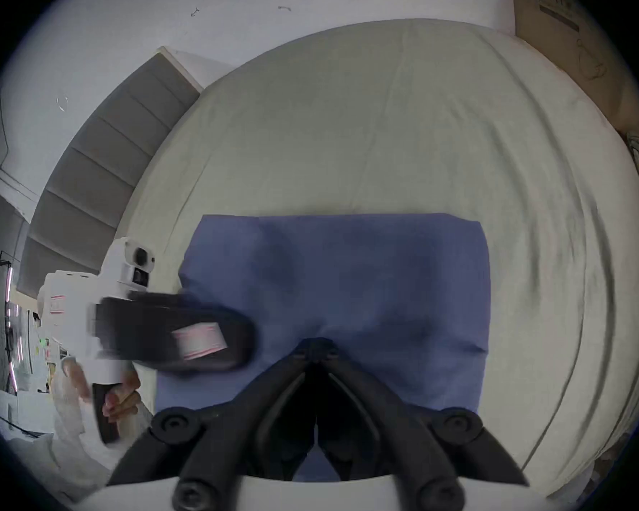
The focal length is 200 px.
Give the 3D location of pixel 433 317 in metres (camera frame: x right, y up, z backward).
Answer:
(0.068, -0.037, -0.107)

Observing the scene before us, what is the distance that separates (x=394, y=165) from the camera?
15.9 cm

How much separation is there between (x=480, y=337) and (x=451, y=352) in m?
0.021

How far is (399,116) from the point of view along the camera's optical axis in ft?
0.578

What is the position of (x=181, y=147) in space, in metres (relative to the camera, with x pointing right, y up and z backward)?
(-0.351, 0.275, -0.396)

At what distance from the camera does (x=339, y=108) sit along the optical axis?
0.696 feet

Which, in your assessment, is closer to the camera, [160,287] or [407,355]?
[407,355]

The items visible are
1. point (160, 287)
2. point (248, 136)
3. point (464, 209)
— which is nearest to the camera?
point (464, 209)

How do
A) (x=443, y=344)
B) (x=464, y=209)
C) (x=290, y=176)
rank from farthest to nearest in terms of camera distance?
(x=290, y=176)
(x=464, y=209)
(x=443, y=344)

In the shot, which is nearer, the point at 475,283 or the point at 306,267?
the point at 475,283

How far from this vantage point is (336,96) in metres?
0.226

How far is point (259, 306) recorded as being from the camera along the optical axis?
0.152 meters

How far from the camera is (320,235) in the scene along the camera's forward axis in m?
0.152

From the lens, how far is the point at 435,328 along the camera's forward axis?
0.104m

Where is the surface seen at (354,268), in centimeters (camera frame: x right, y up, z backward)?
(2.3, -0.8, -13.6)

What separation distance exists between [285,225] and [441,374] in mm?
155

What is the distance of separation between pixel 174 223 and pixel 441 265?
1.120 ft

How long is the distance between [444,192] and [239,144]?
10.92 inches

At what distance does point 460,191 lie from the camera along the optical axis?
13.1 centimetres

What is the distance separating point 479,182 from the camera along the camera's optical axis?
0.126 metres

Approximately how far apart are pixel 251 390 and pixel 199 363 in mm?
63

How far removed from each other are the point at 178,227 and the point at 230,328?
0.223 m

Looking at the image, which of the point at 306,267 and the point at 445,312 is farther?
the point at 306,267
